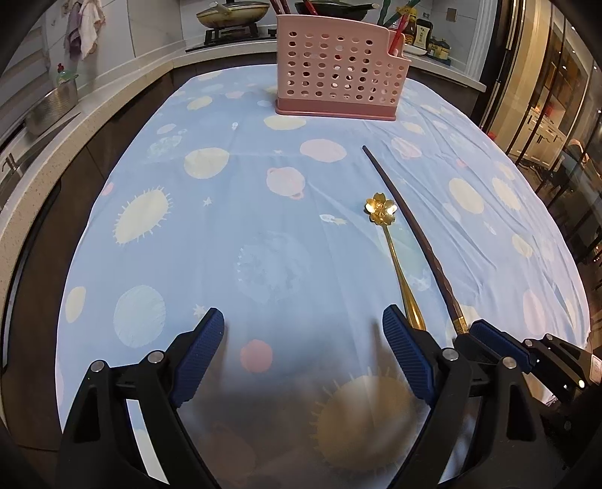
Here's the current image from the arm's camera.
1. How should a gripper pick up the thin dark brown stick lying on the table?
Close the jaws gently across its narrow width near the middle so that it stays balanced.
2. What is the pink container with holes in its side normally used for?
Holding and storing small items
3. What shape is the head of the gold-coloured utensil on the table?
Flower-shaped, with petals
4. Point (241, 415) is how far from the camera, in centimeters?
9.9 centimeters.
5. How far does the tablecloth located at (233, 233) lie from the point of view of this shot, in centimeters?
16.6 centimeters.
